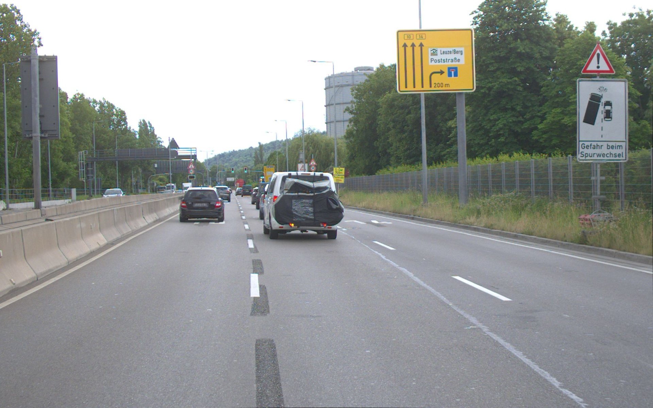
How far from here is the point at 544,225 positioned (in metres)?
31.2

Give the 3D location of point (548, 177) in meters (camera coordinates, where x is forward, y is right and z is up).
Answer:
(38.24, 7.34, 0.74)

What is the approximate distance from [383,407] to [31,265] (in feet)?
34.8

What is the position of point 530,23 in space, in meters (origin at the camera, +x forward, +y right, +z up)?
(73.67, 13.00, 11.06)

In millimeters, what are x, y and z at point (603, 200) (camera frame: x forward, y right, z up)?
(32044, 7667, -2)

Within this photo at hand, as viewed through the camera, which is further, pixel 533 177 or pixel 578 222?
pixel 533 177

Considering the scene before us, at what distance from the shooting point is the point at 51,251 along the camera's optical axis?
19.5 meters

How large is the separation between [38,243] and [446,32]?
2998 cm

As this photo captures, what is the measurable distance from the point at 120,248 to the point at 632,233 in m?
11.3

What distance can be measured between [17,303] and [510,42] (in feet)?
204

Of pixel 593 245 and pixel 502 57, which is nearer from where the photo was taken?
pixel 593 245

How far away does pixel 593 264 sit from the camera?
21797 millimetres

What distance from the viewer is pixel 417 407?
8.04m

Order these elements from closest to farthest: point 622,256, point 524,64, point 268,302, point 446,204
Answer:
point 268,302 → point 622,256 → point 446,204 → point 524,64

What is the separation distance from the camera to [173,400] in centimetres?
832

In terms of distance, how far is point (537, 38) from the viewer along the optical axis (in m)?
74.4

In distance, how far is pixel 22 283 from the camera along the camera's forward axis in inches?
634

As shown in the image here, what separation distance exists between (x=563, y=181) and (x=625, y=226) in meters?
11.1

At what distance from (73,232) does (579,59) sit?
2041 inches

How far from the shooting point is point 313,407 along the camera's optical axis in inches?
316

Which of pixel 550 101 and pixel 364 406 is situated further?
pixel 550 101

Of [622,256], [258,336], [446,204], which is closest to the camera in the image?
[258,336]

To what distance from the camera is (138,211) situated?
3695 centimetres
